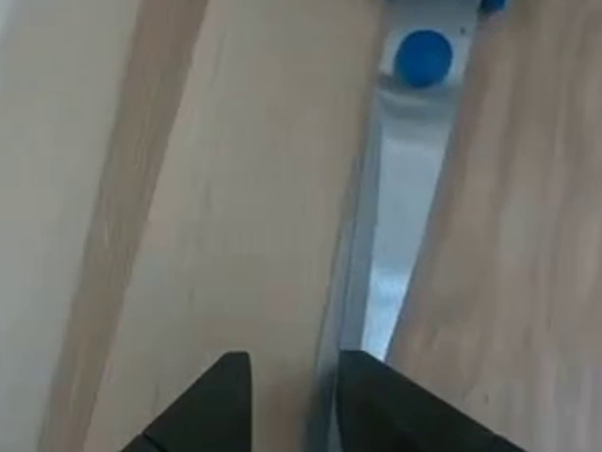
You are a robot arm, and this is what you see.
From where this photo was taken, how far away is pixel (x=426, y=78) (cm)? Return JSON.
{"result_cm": 13.0}
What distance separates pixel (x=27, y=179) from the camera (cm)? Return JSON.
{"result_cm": 13.0}
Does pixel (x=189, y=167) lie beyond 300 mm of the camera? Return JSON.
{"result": false}
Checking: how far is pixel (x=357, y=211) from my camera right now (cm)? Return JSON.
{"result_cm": 12.5}
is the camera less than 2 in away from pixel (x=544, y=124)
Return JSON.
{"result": false}
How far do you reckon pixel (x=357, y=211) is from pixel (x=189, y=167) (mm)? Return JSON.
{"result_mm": 34}
